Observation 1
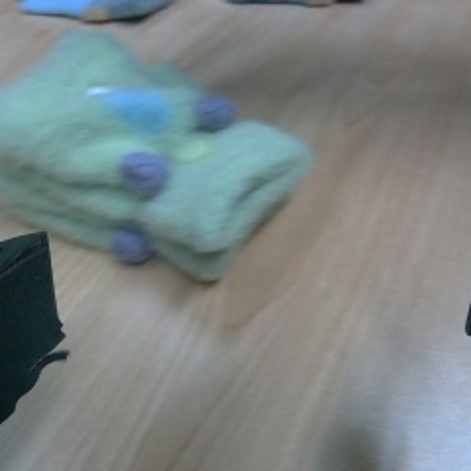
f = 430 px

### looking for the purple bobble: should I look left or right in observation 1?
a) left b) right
a

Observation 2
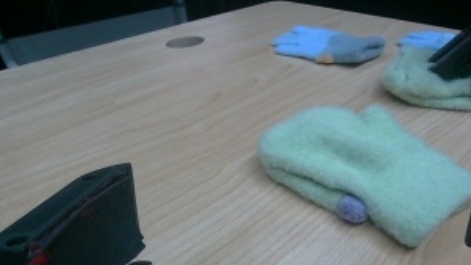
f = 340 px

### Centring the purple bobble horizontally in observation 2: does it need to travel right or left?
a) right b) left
b

